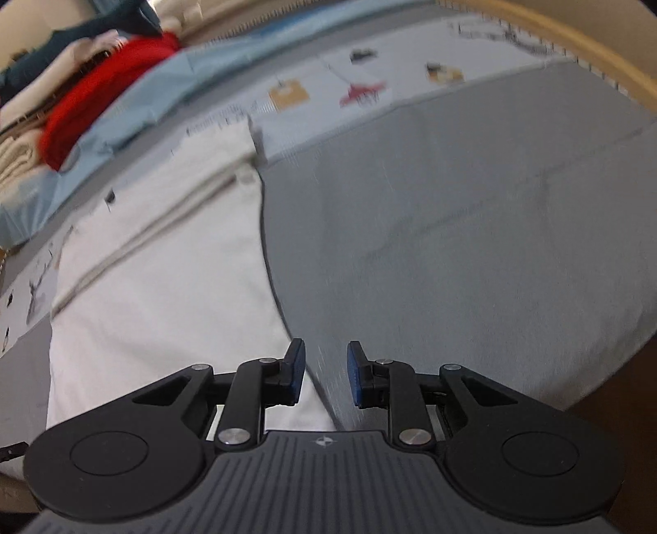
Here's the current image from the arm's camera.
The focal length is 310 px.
Query: how far away is the point at (251,264) from the camera in this shot
Reply in plain English.
Result: From the viewpoint of this photo, the point at (251,264) is 304 millimeters away.
Query: Give me the depth of the point at (553,153). Reply in plain English.
Result: The point at (553,153) appears at a camera distance of 254 millimeters.
Query: The point at (497,171) is how far from the camera? Reply in plain English.
Result: Looking through the camera, the point at (497,171) is about 267 millimeters away.
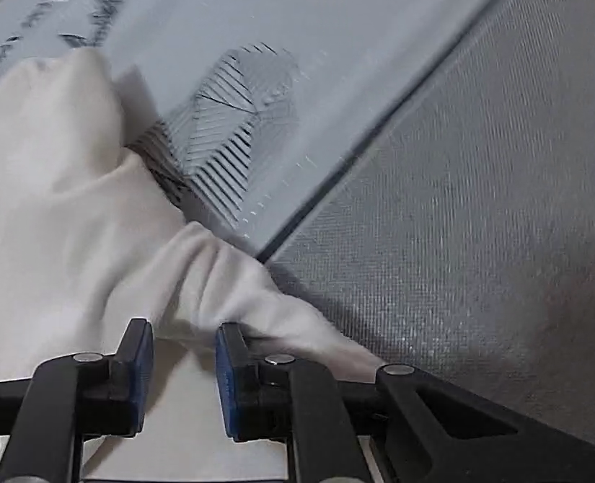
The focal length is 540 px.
Query: how far away is the point at (363,42) from the camera in this shot
Reply in plain English.
Result: From the viewpoint of this photo, the point at (363,42) is 204 millimeters away.
Query: Give me the depth of the point at (550,109). Reply in plain English.
Result: The point at (550,109) appears at a camera distance of 167 millimeters.
Query: The point at (190,306) is how far from the camera? Reply in plain English.
Result: Looking through the camera, the point at (190,306) is about 157 millimeters away.
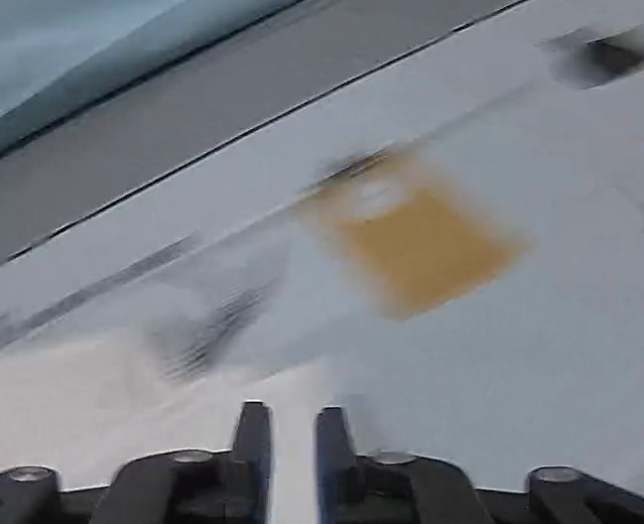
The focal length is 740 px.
Query: how far away is the point at (570,204) from the camera in this shot
Reply in plain English.
Result: From the viewpoint of this photo, the point at (570,204) is 324 millimeters away.
Query: Give me the depth of the point at (295,159). Reply in plain English.
Result: The point at (295,159) appears at a camera distance of 416 millimeters.
Query: The point at (397,96) is how far from the camera? Reply in plain English.
Result: Looking through the camera, the point at (397,96) is about 432 millimeters away.
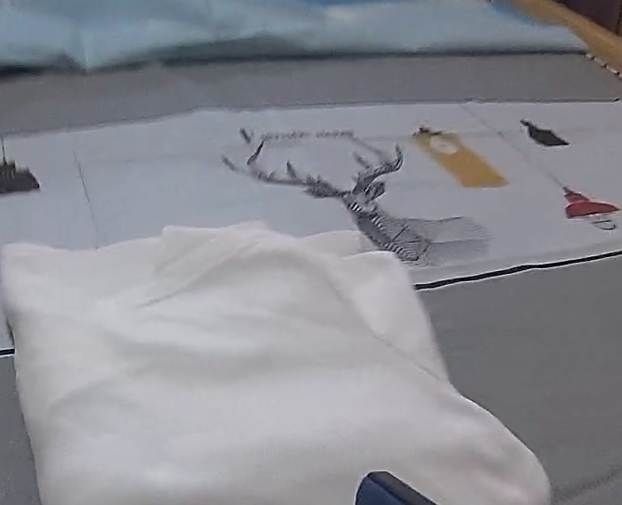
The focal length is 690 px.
Query: how far away is the point at (531,384) from the camera in this shot
Reply in plain English.
Result: From the viewpoint of this photo, the point at (531,384) is 457 millimeters away.
Query: Give me the depth of the point at (20,451). Reply in plain English.
Result: The point at (20,451) appears at a camera distance of 346 millimeters.
Query: The point at (451,472) is how far from the camera? Reply in plain English.
Result: Looking through the camera, the point at (451,472) is about 339 millimeters away.
